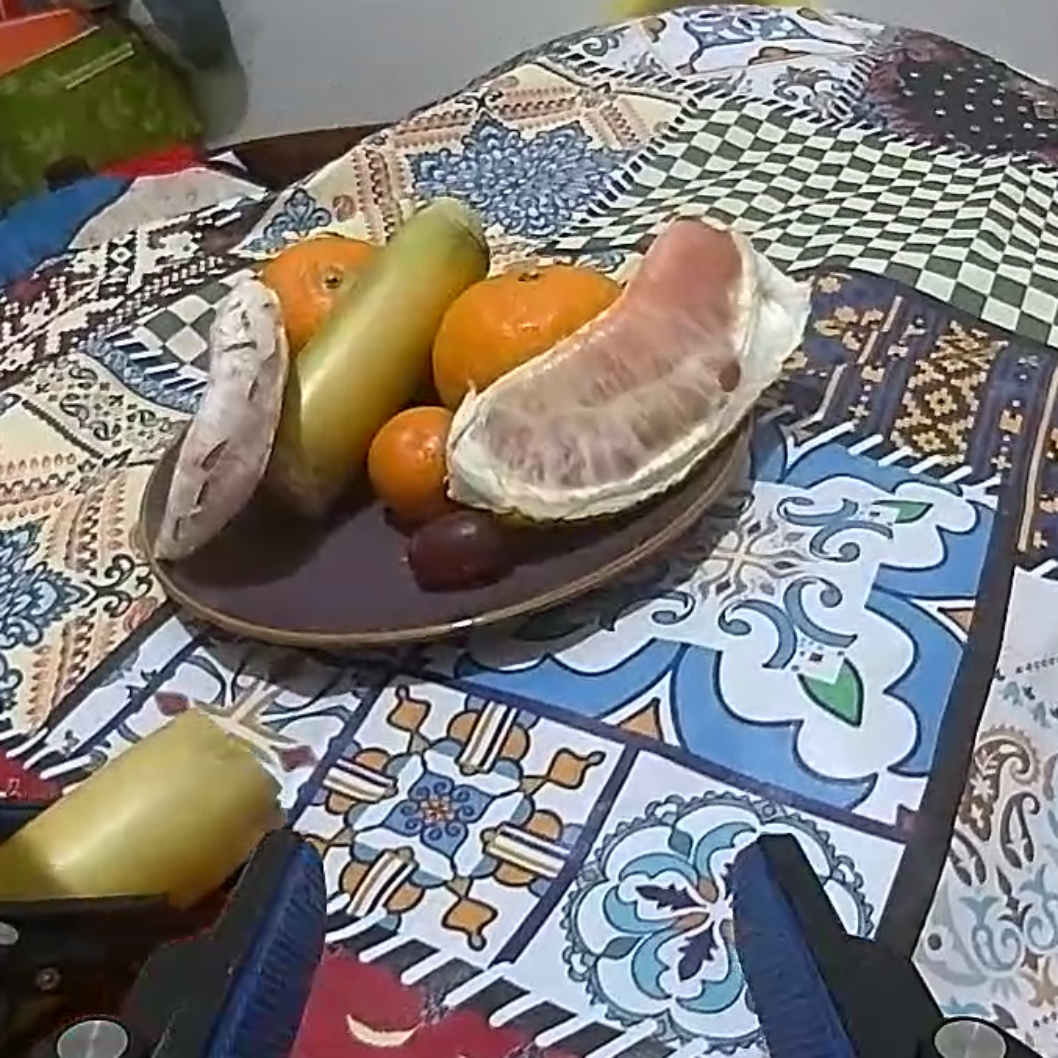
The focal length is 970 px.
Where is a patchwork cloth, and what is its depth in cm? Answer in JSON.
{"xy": [1049, 622], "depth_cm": 22.9}
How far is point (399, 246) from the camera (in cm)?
30.0
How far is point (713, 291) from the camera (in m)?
0.27
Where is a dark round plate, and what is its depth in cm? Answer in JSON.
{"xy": [285, 580], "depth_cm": 27.5}
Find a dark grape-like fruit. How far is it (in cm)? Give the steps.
Pixel: (458, 552)
Edges: (410, 562), (509, 537)
Size in pixels = √((509 - 410)² + (562 - 537)²) = 102 px
Real size ≈ 2.7 cm
Distance from the camera = focal length · real size / size in pixels = 970 · 2.7 / 102 = 25.7 cm
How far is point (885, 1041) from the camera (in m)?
0.08
